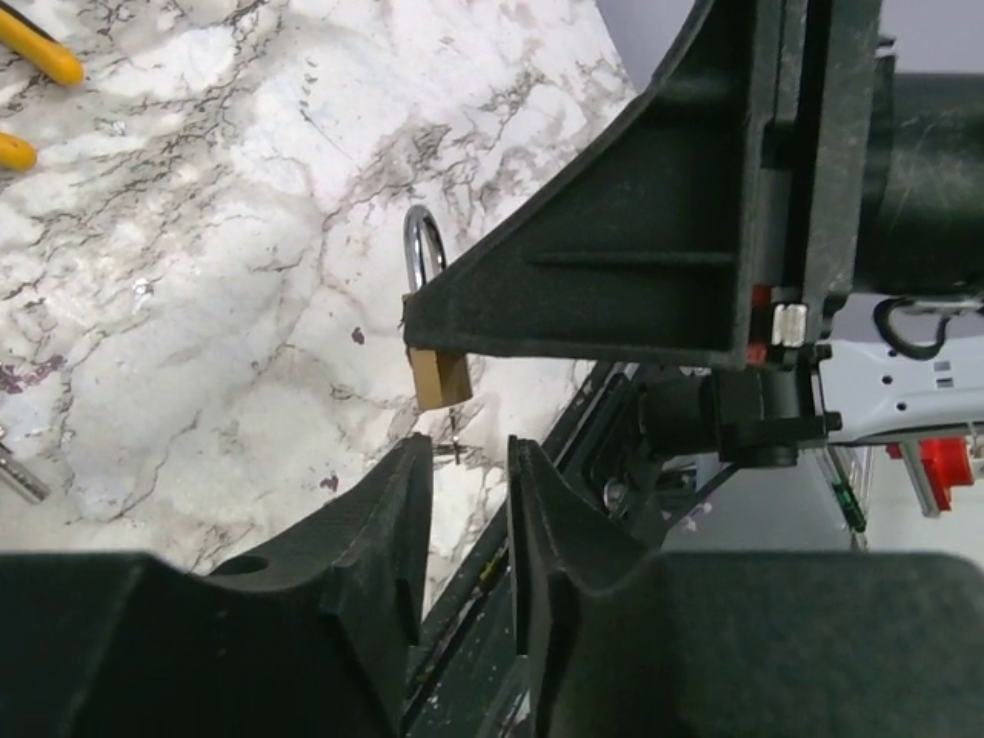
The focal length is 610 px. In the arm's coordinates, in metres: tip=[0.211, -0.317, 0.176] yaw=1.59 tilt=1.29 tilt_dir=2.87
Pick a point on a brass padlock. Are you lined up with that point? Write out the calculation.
Brass padlock: at (442, 383)
Spot straight below the gripper: (217, 497)
Gap right in the image ~ -0.003 m
Gap up in the image ~ 0.019 m
Image right, in the arm's axes = (cos(yaw), sin(yaw)) = (cos(1.59), sin(1.59)) = (-0.019, 1.000)
Image up, in the arm's axes = (-sin(yaw), cos(yaw)) = (-1.000, -0.019)
Move = gap right * image right + gap up * image up = -0.003 * (-0.019, 1.000) + 0.019 * (-1.000, -0.019) = (-0.019, -0.003) m
Target = tip + move = (0.211, -0.317) + (-0.019, -0.003) = (0.192, -0.320) m
Length of the move = sqrt((-0.019)**2 + (-0.003)**2) = 0.019 m
Lined up (within 0.02 m)? 0.019 < 0.02, so yes
